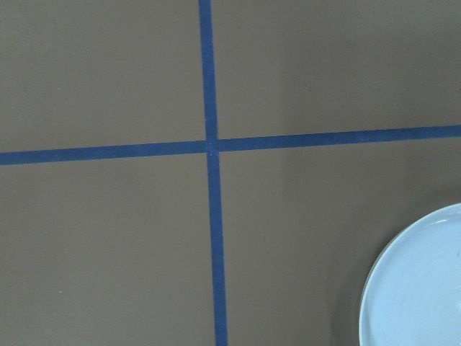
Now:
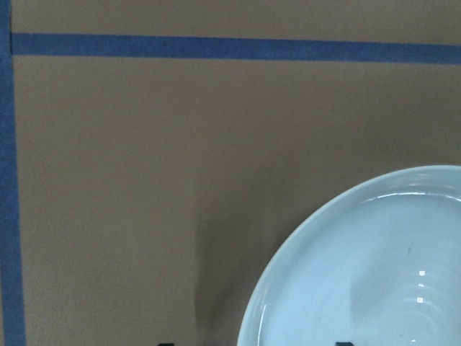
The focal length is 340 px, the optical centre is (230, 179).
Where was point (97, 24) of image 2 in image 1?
[264, 130]
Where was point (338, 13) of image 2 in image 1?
[402, 112]
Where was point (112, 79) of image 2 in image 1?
[273, 161]
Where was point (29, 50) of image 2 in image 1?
[227, 148]
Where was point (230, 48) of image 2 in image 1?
[340, 138]
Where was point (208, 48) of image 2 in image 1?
[327, 139]
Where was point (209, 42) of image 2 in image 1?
[327, 136]
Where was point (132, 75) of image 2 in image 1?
[285, 158]
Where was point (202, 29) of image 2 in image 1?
[323, 129]
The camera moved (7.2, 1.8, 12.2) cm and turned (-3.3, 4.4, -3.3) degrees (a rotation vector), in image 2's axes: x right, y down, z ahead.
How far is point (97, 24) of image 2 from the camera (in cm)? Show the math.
Match in image 1: (264, 130)
Lens distortion: small
Without the rotation = (264, 130) rotated by (3.3, -4.4, 3.3) degrees = (241, 111)
Disparity in x = 241 - 97 = 144 px
Pixels from centre = 241 - 230 = 11 px
Depth = (focal length × move right - pixels from centre × move ahead) / disparity = (340 × 7.2 - 11 × 12.2) / 144 = (2448 - 134.2) / 144 = 2313.8 / 144 = 16.1 cm
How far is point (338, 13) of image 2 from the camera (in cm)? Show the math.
Match in image 1: (402, 112)
Lens distortion: small
Without the rotation = (402, 112) rotated by (3.3, -4.4, 3.3) degrees = (376, 103)
Disparity in y = 103 - 13 = 90 px
Pixels from centre = 103 - 179 = -76 px
Depth = (focal length × move down - pixels from centre × move ahead) / disparity = (340 × 1.8 - (-76) × 12.2) / 90 = (612 - (-927.2)) / 90 = 1539.2 / 90 = 17.1 cm
